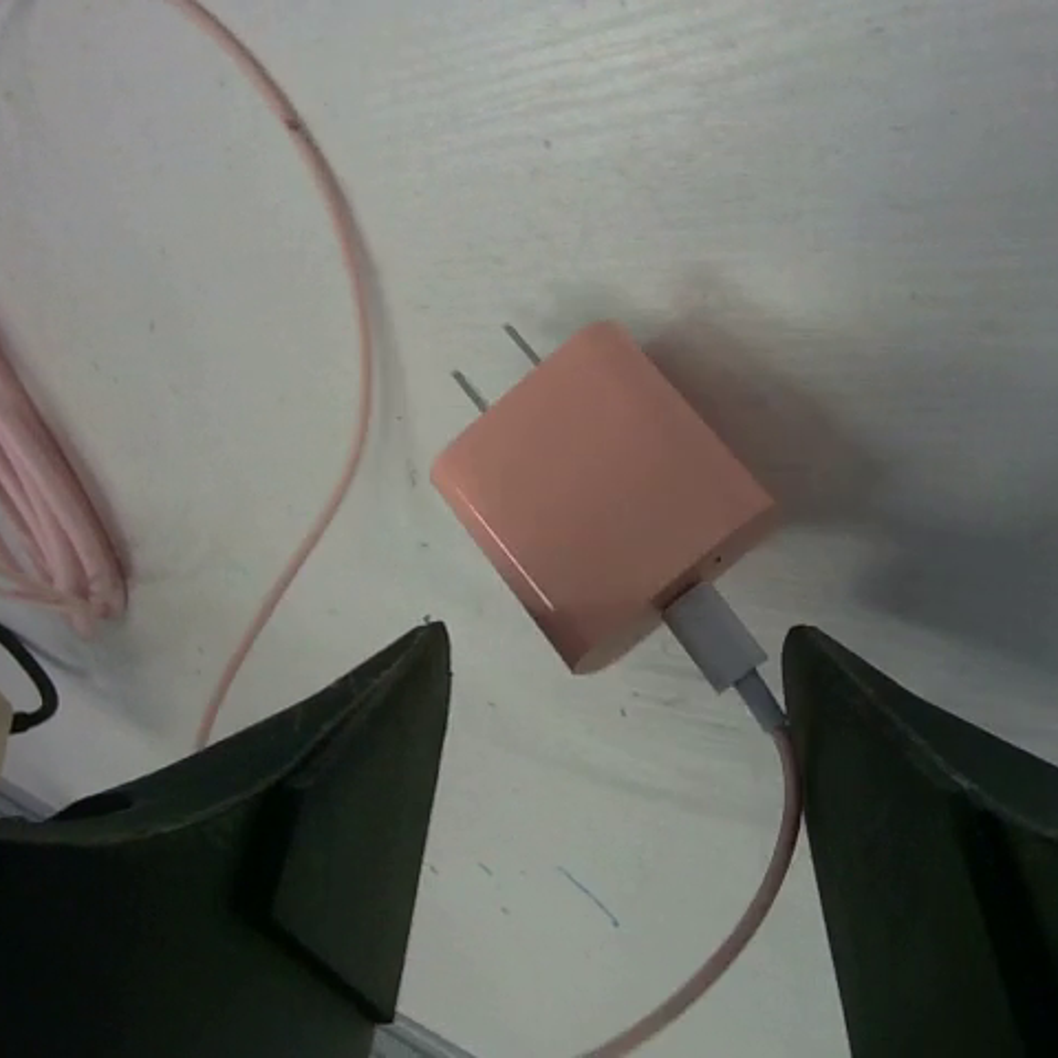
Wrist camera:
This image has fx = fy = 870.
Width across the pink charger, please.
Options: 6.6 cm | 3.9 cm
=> 3.9 cm
